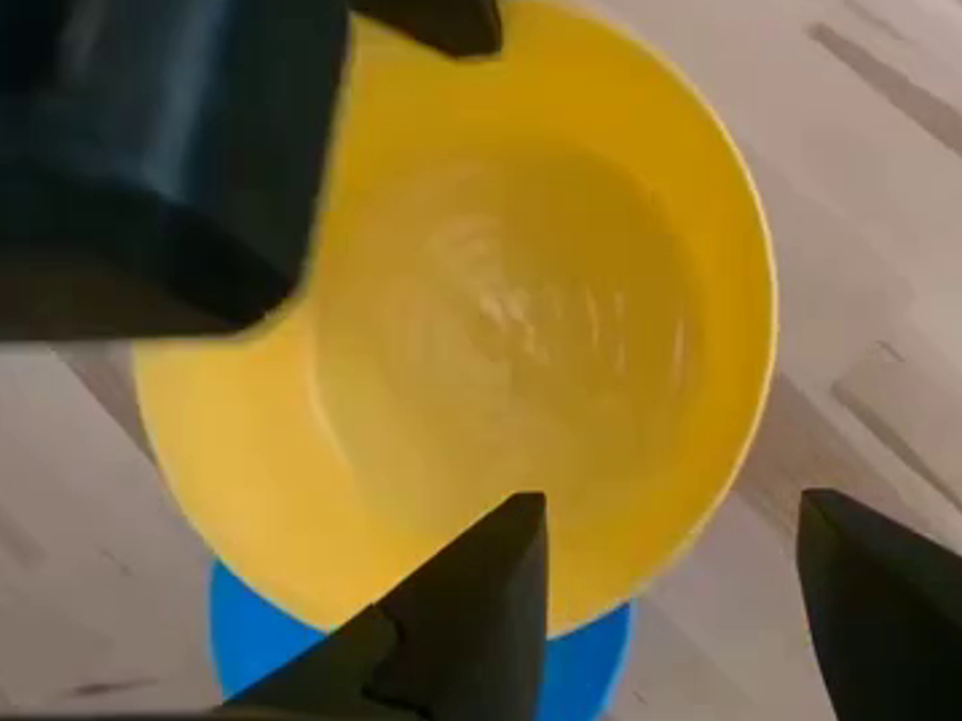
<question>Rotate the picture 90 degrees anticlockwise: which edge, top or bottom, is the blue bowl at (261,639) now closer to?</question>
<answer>bottom</answer>
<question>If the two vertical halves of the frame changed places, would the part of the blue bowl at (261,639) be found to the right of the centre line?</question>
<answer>yes</answer>
